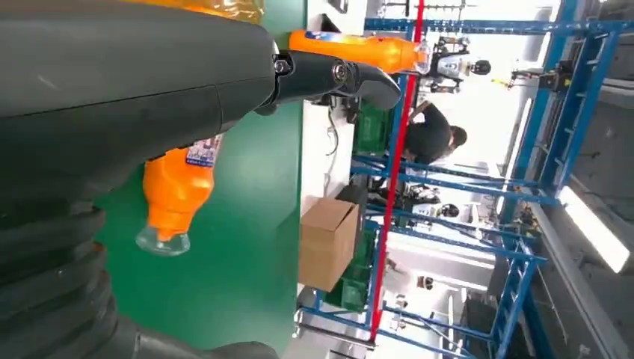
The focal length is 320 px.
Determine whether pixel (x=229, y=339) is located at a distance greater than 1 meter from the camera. No.
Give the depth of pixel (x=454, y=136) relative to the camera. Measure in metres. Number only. 3.004
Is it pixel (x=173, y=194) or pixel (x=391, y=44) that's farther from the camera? pixel (x=391, y=44)
